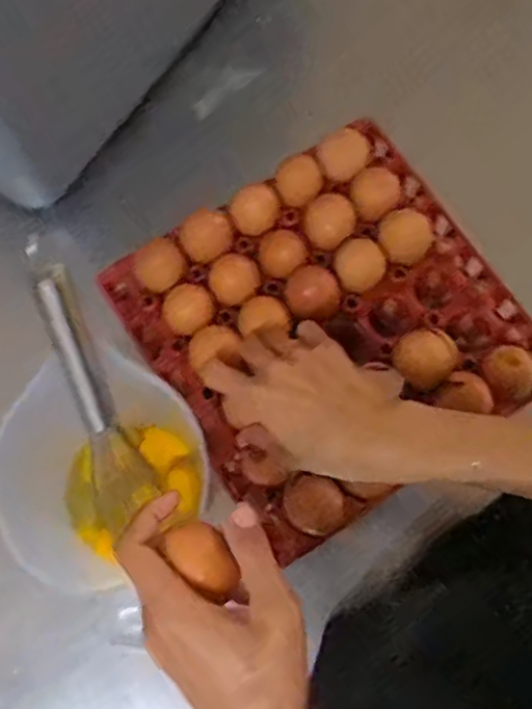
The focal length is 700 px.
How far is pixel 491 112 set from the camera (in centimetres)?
65.2

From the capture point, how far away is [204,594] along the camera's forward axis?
1.234 ft

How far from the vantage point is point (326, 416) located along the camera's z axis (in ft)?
1.486

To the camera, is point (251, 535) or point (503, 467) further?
point (503, 467)

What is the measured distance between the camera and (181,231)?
575mm

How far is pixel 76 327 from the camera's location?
1.517 ft

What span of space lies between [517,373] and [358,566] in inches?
10.31

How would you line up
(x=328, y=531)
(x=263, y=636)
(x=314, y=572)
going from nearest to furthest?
(x=263, y=636), (x=328, y=531), (x=314, y=572)

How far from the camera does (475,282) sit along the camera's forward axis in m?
0.603

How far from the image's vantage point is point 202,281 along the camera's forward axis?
0.577 metres

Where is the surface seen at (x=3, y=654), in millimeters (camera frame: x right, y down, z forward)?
(-222, 254, 585)

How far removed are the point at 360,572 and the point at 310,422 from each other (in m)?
0.294

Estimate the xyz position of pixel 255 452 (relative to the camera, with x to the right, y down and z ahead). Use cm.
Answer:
(-0.8, 7.5, 52.9)

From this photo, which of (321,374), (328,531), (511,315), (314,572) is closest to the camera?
(321,374)

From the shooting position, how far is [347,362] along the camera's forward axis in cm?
47.1

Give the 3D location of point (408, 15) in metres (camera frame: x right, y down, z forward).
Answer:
(0.135, -0.320, 0.664)

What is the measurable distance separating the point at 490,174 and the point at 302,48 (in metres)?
0.242

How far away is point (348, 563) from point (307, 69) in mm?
521

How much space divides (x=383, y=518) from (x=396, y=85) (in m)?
0.432

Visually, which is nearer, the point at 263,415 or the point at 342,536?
the point at 263,415

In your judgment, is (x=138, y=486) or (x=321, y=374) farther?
(x=138, y=486)

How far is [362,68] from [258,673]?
59.5 cm

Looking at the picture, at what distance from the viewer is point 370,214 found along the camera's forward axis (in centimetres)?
59.8
